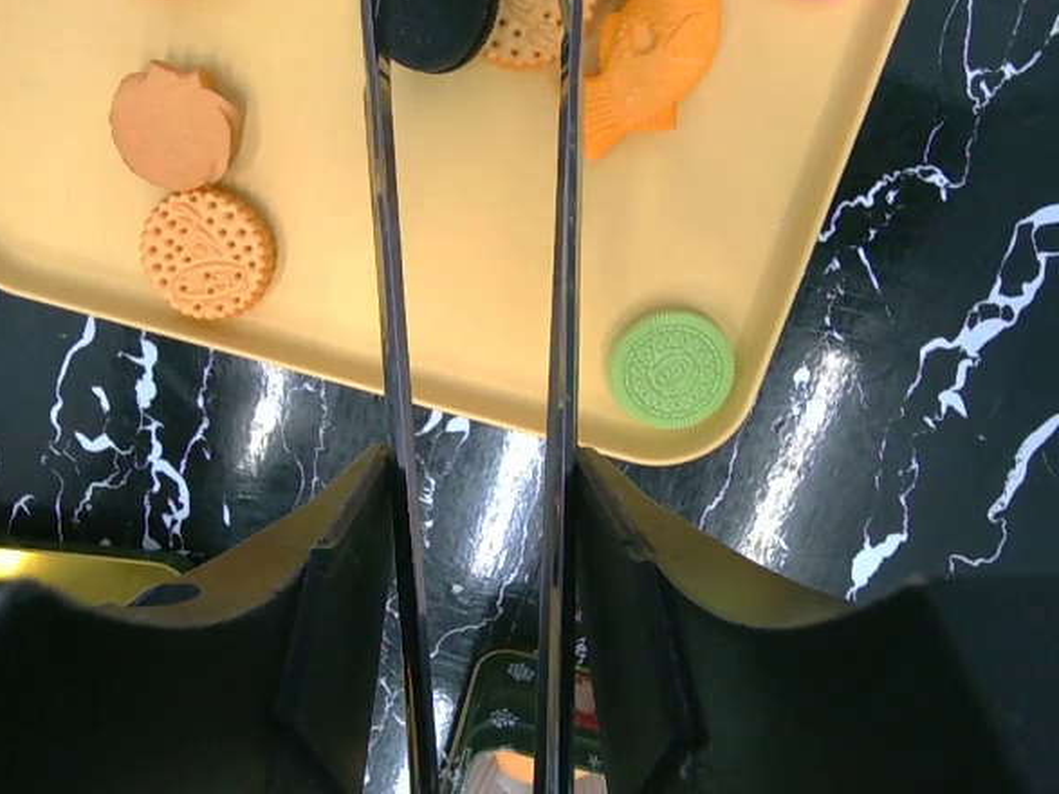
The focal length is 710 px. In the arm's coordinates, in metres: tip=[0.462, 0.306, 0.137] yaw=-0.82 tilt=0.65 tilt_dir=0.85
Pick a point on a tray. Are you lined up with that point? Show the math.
Tray: at (704, 212)
Going straight down, the gripper lands at: (509, 348)
Offset right in the image ≈ 0.069 m
Offset up in the image ≈ 0.049 m
Image right, in the arm's axes = (cos(yaw), sin(yaw)) = (cos(-0.82), sin(-0.82)) = (0.682, -0.731)
Image up, in the arm's axes = (-sin(yaw), cos(yaw)) = (0.731, 0.682)
Move = offset right × image right + offset up × image up = 0.069 × (0.682, -0.731) + 0.049 × (0.731, 0.682) = (0.083, -0.017) m
New position = tip + move = (0.462, 0.306) + (0.083, -0.017) = (0.545, 0.289) m
Distance to move = √(0.083² + (-0.017)²) = 0.085 m
Lined up (within 0.02 m)? 0.085 ≥ 0.02, so no
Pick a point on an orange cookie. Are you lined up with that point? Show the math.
Orange cookie: at (206, 248)
Going straight down, the gripper lands at: (509, 348)
Offset right in the image ≈ -0.107 m
Offset up in the image ≈ 0.039 m
Image right, in the arm's axes = (cos(yaw), sin(yaw)) = (cos(-0.82), sin(-0.82)) = (0.682, -0.731)
Image up, in the arm's axes = (-sin(yaw), cos(yaw)) = (0.731, 0.682)
Move = offset right × image right + offset up × image up = -0.107 × (0.682, -0.731) + 0.039 × (0.731, 0.682) = (-0.044, 0.105) m
New position = tip + move = (0.462, 0.306) + (-0.044, 0.105) = (0.418, 0.411) m
Distance to move = √((-0.044)² + 0.105²) = 0.114 m
Lined up (within 0.02 m)? 0.114 ≥ 0.02, so no
